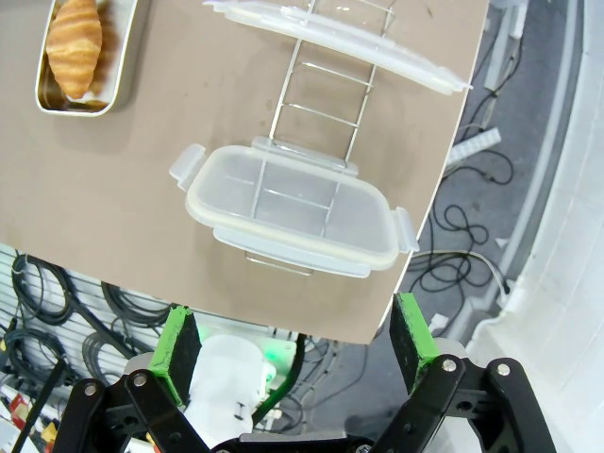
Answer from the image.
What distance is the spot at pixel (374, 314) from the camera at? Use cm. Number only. 46
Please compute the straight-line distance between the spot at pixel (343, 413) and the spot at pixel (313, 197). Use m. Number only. 1.75
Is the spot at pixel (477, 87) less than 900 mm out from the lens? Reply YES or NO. NO
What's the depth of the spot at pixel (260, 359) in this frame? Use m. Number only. 0.62
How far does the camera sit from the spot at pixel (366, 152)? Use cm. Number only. 39
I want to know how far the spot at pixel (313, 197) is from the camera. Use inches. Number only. 13
